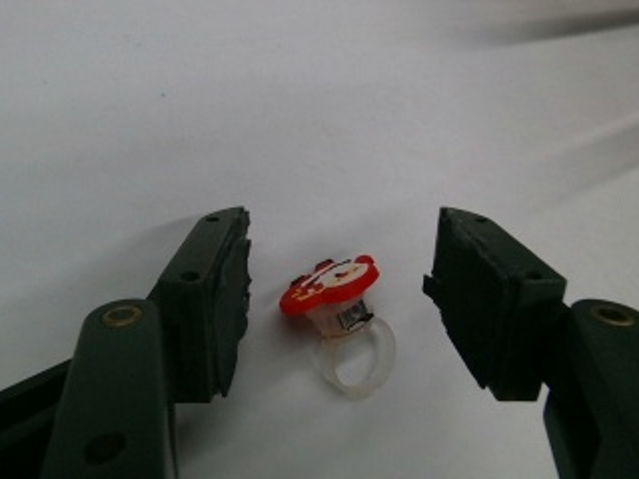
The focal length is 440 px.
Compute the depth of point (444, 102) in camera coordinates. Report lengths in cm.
approx. 16 cm
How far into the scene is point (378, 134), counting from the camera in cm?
approx. 14 cm
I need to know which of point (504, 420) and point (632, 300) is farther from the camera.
point (632, 300)
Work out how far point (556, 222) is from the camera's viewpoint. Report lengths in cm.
approx. 16 cm
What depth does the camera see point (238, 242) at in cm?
approx. 9 cm
